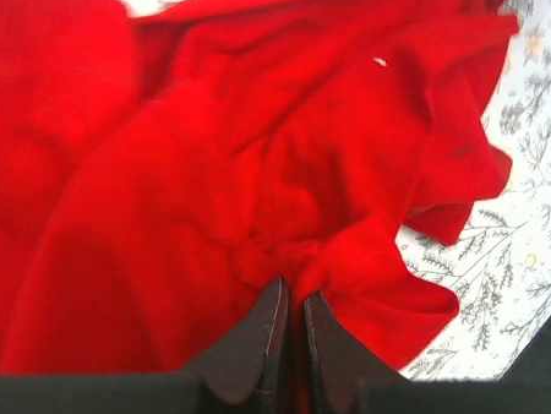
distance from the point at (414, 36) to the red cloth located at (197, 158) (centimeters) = 10.0
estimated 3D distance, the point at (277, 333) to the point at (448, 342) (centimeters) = 21.0
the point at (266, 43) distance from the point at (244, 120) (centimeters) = 3.4
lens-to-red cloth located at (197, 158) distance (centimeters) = 18.1
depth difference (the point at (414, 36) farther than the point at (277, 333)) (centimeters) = 9.3
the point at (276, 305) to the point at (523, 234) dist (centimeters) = 23.4
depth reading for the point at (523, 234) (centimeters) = 29.5
